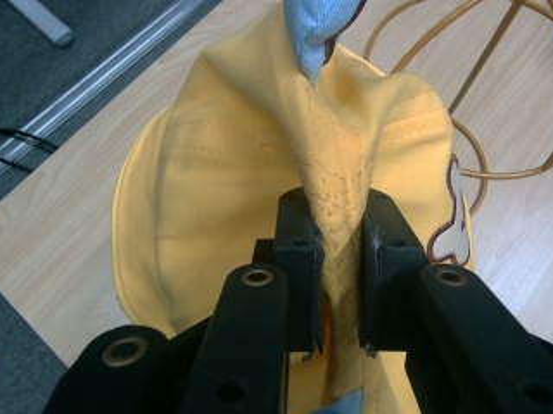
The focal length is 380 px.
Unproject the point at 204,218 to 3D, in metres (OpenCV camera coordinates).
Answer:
(-0.029, 0.004, 0.153)

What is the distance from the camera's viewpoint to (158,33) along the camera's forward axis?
4.291ft

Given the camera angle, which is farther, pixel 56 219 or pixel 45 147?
pixel 45 147

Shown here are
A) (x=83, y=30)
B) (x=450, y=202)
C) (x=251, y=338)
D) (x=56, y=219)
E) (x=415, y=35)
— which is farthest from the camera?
(x=83, y=30)

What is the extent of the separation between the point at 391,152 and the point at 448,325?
3.25 inches

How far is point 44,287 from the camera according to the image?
0.42 m

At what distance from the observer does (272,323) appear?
62 mm

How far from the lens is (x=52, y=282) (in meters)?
0.42

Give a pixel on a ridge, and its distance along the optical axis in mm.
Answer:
(337, 214), 91 mm

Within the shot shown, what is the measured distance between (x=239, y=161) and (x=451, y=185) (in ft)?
0.27

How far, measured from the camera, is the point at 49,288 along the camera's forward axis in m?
0.42

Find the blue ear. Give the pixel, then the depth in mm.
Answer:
[317, 28], 87 mm

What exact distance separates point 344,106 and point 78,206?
1.354 feet

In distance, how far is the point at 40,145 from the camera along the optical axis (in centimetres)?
121.8

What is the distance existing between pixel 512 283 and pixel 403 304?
1.217 ft

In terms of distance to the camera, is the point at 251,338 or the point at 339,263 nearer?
the point at 251,338

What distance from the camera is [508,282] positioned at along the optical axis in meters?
0.38

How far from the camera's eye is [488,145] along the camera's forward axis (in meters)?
0.42

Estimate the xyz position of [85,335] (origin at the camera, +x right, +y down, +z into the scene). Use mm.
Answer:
(-198, 134, 399)
